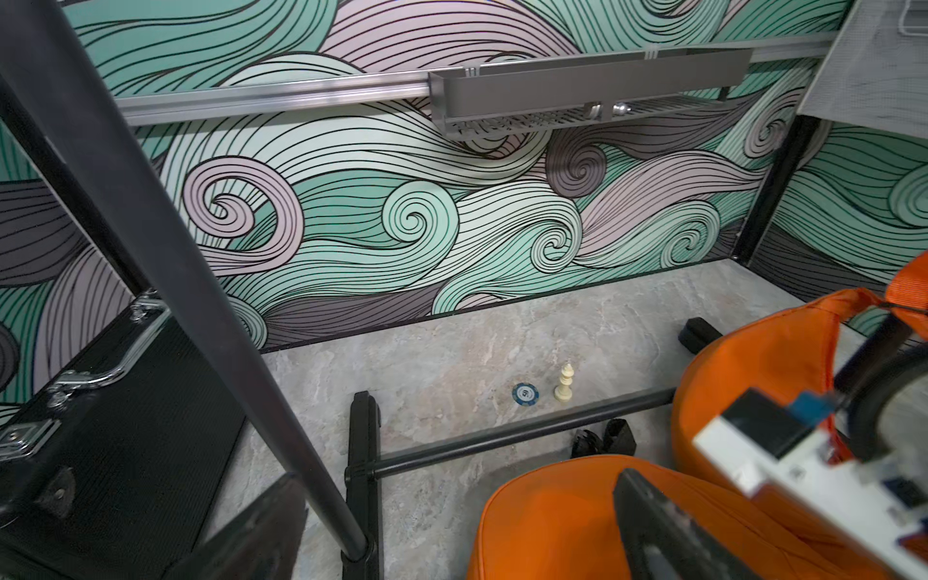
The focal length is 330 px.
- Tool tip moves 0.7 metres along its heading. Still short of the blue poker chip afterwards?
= no
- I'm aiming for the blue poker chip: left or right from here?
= right
